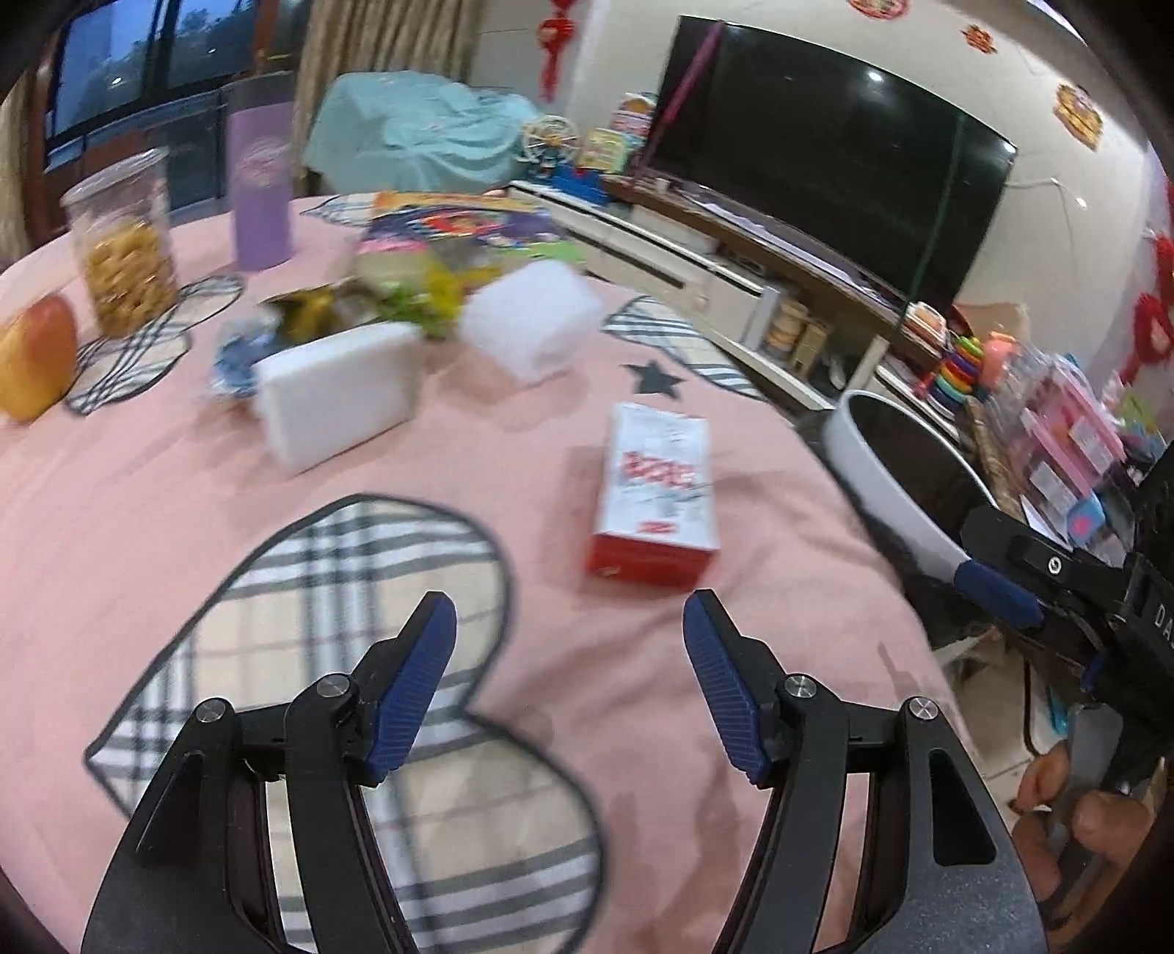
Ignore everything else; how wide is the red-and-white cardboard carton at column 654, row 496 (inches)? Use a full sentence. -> In reality, the red-and-white cardboard carton at column 654, row 496 is 1.9 in wide.
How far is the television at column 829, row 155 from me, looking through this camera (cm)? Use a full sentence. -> From the lens, the television at column 829, row 155 is about 91.8 cm away.
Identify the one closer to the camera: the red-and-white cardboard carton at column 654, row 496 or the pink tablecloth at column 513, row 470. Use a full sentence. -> Of the red-and-white cardboard carton at column 654, row 496 and the pink tablecloth at column 513, row 470, the shallower in depth is the red-and-white cardboard carton.
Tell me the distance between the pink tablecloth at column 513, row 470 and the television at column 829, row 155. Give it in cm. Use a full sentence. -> The direct distance between the pink tablecloth at column 513, row 470 and the television at column 829, row 155 works out to 146.3 cm.
